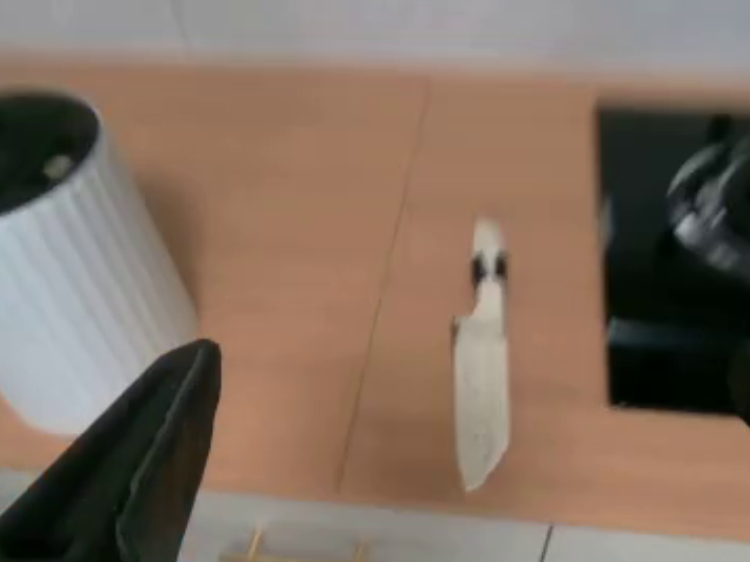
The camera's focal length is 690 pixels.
What gripper opening do I need for the knife located at column 483, row 386 in cm? -> 4.2
Tell me the distance from the camera to the holder located at column 22, row 259. In cm, please. -> 38.3
